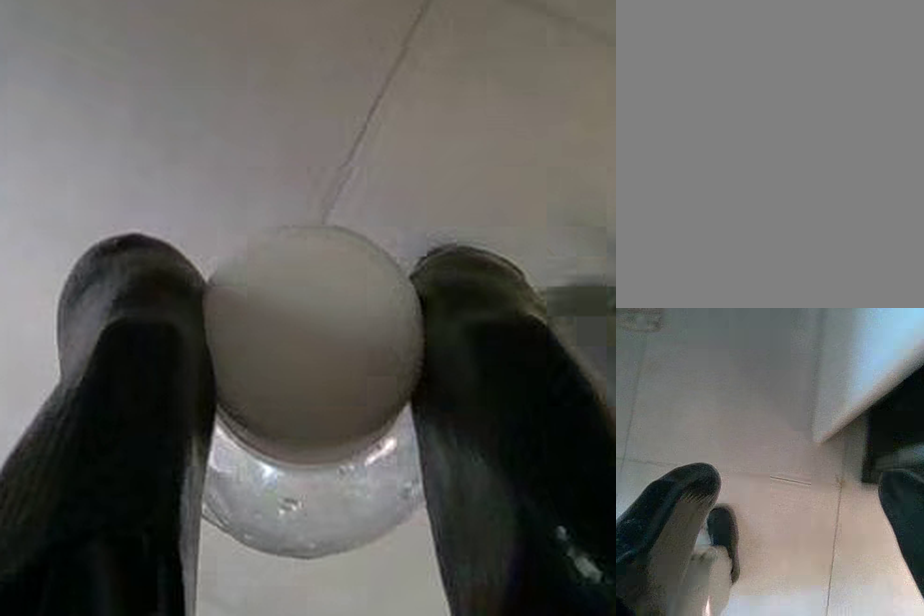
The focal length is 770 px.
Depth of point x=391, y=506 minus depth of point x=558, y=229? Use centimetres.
around -52.4 centimeters
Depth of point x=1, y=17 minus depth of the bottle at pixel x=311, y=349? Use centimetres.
around 53.2 centimeters
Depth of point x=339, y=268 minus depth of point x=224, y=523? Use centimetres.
around -2.0 centimeters
